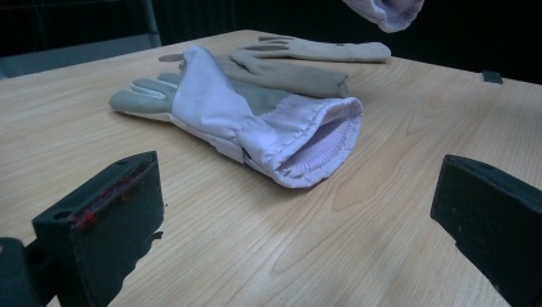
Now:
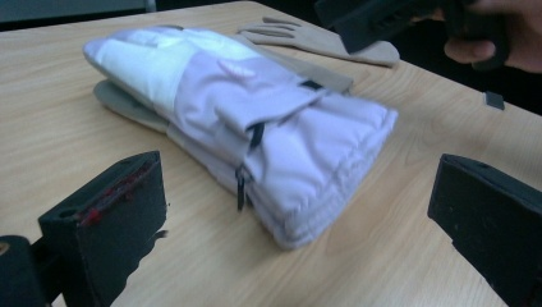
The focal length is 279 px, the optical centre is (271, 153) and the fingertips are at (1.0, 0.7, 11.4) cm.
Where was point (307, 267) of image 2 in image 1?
[316, 221]
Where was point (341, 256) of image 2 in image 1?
[350, 209]
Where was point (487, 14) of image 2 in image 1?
out of view
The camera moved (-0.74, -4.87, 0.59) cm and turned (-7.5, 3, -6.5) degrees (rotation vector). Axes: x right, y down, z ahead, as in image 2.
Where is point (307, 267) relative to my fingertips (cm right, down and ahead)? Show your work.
Same point in image 1: (316, 221)
Lens distortion: small
Corrected for the turn = (316, 221) rotated by (7.5, -3, 6.5) degrees = (295, 187)
Disparity in y = 187 - 267 = -80 px
Pixels from centre = 187 - 153 = 34 px
Depth = (focal length * move down - pixels from centre * move ahead) / disparity = (279 * (-4.87) - 34 * 0.59) / (-80) = (-1358.73 - 20.06) / (-80) = -1378.79 / (-80) = 17.2 cm
Right of the camera = (x - centre x) * depth / focal length = (307 - 271) * 17.2 / 279 = 2.2 cm
Down from the camera = (y - centre y) * depth / focal length = (267 - 153) * 17.2 / 279 = 7.0 cm
Offset = (right, down, depth) - fingertips = (2.2, 7.0, 17.2) - (1.0, 0.7, 11.4) = (1.2, 6.3, 5.8) cm
Would closing now pinch that exact spot? no
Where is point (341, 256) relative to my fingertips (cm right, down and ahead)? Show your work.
Same point in image 1: (350, 209)
Lens distortion: small
Corrected for the turn = (350, 209) rotated by (7.5, -3, 6.5) degrees = (329, 179)
Disparity in y = 179 - 256 = -77 px
Pixels from centre = 179 - 153 = 26 px
Depth = (focal length * move down - pixels from centre * move ahead) / disparity = (279 * (-4.87) - 26 * 0.59) / (-77) = (-1358.73 - 15.34) / (-77) = -1374.07 / (-77) = 17.8 cm
Right of the camera = (x - centre x) * depth / focal length = (341 - 271) * 17.8 / 279 = 4.5 cm
Down from the camera = (y - centre y) * depth / focal length = (256 - 153) * 17.8 / 279 = 6.6 cm
Offset = (right, down, depth) - fingertips = (4.5, 6.6, 17.8) - (1.0, 0.7, 11.4) = (3.5, 5.9, 6.4) cm
Would closing now pinch that exact spot? no
